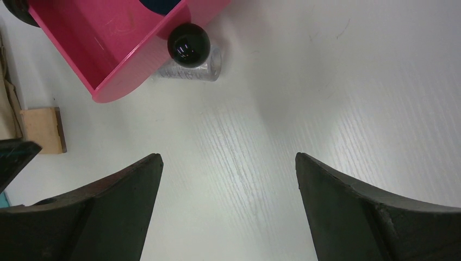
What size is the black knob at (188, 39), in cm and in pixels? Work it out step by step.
Actual size ≈ 2.9 cm
Edges: (188, 23), (188, 67)
Size in pixels = 67 - 23 = 44 px
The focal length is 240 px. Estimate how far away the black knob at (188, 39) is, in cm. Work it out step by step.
Distance = focal length · actual size / size in pixels = 240 · 2.9 / 44 = 15.8 cm
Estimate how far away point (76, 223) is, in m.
0.068
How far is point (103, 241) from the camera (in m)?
0.082
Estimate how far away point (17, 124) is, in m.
0.350
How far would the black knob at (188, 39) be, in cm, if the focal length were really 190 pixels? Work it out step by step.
Distance = focal length · actual size / size in pixels = 190 · 2.9 / 44 = 12.5 cm
